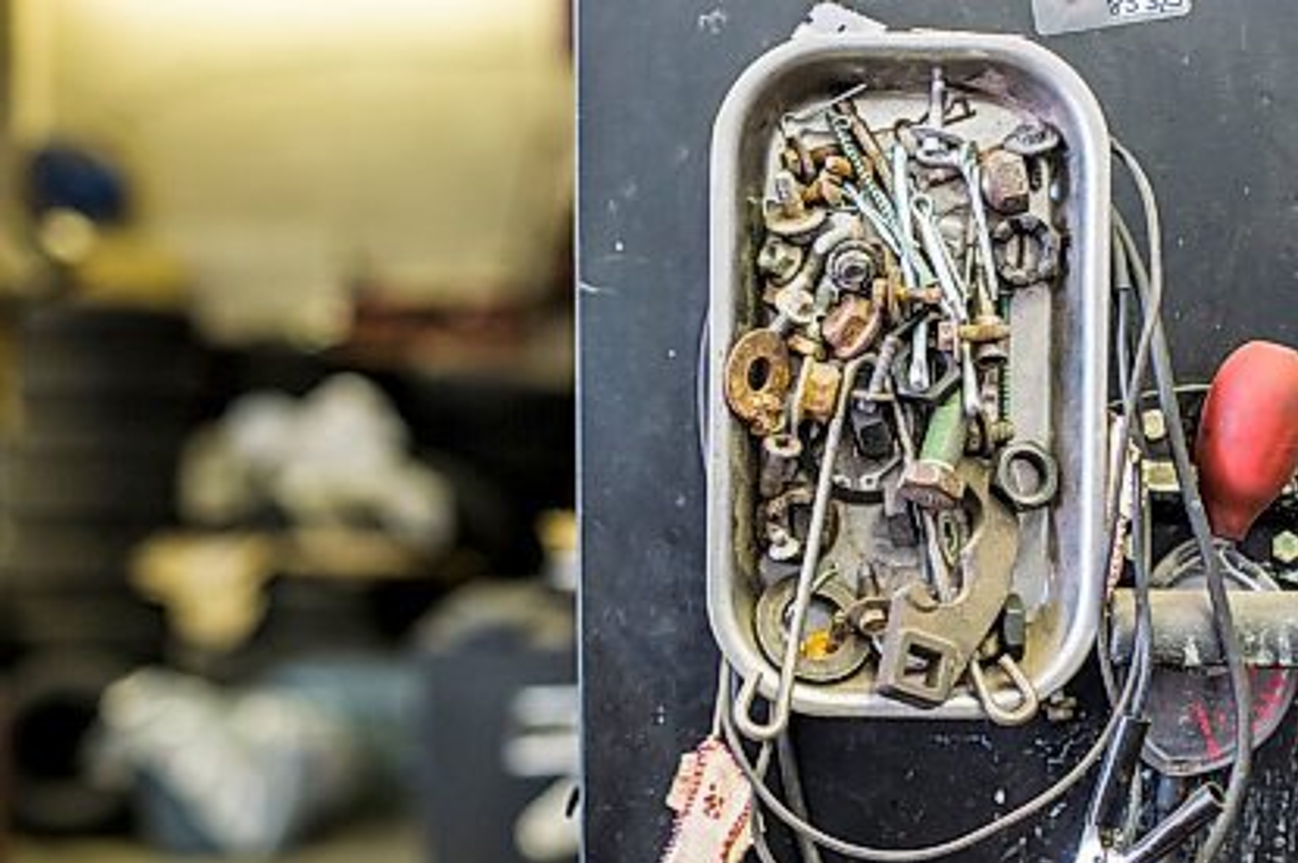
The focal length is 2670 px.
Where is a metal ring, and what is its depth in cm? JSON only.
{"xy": [780, 623], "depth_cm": 94.7}
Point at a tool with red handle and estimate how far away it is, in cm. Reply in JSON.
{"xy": [1177, 580], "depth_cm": 97.3}
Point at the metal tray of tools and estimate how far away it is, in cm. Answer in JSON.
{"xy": [1036, 339], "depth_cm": 95.1}
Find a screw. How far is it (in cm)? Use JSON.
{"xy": [939, 461], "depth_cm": 93.2}
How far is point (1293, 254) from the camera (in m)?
0.99
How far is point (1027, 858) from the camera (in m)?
0.99
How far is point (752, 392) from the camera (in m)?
0.93
